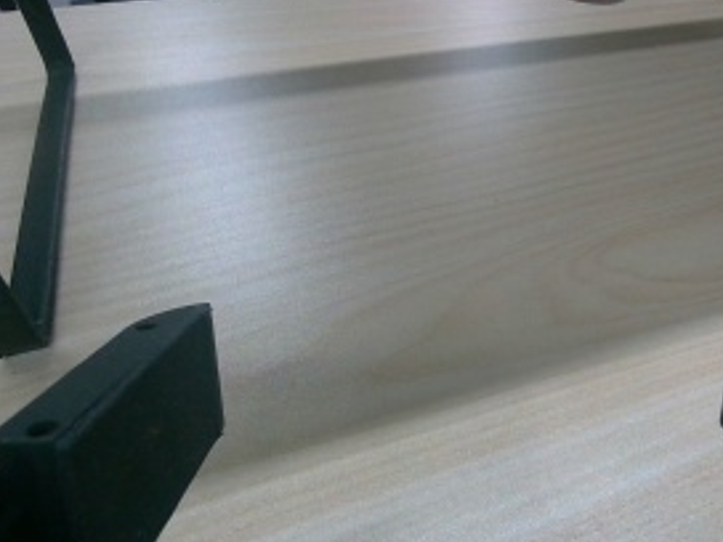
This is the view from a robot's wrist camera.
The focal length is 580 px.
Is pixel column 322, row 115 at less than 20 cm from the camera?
No.
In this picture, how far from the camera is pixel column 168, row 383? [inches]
3.3 in.
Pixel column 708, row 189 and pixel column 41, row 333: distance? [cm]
30.4 cm.
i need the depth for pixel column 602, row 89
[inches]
14.7 in.
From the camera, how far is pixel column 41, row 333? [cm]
21.5 cm.
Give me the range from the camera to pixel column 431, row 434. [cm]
18.1 cm.
